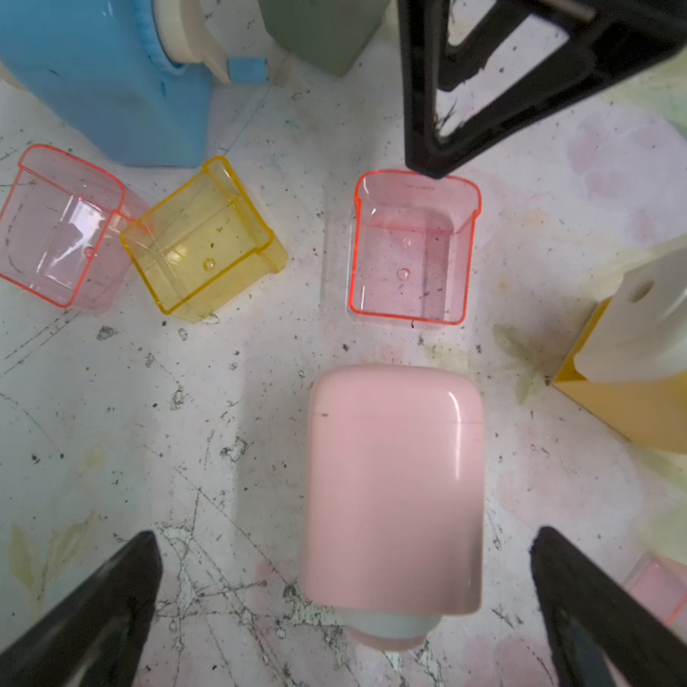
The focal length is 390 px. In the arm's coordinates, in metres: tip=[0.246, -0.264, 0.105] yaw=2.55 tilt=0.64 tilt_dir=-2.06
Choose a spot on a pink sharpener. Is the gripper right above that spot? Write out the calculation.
Pink sharpener: pixel (394, 528)
Spot straight below the gripper: (351, 534)
Gap right in the image ≈ 0.012 m
Gap up in the image ≈ 0.001 m
Image right, in the arm's axes = (cos(yaw), sin(yaw)) = (cos(2.55), sin(2.55)) = (-0.830, 0.558)
Image up, in the arm's axes = (-sin(yaw), cos(yaw)) = (-0.558, -0.830)
Move = gap right × image right + gap up × image up = 0.012 × (-0.830, 0.558) + 0.001 × (-0.558, -0.830) = (-0.011, 0.006) m
New position = tip + move = (0.246, -0.264) + (-0.011, 0.006) = (0.235, -0.258) m
Length of the move = √((-0.011)² + 0.006²) = 0.013 m
Lined up (within 0.02 m)? 0.013 < 0.02, so yes
